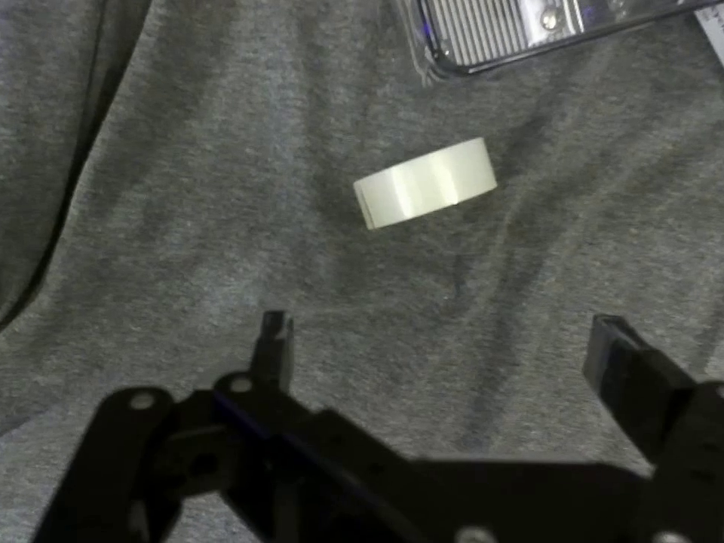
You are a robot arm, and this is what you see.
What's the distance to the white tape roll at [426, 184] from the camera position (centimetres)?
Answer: 21.1cm
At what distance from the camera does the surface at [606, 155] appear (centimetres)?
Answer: 25.1cm
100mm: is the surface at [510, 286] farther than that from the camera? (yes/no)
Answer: yes
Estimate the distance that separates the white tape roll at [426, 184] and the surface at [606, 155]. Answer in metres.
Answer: 0.095m
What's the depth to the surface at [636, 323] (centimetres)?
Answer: 26.2cm
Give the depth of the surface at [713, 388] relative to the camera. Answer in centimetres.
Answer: 12.0cm
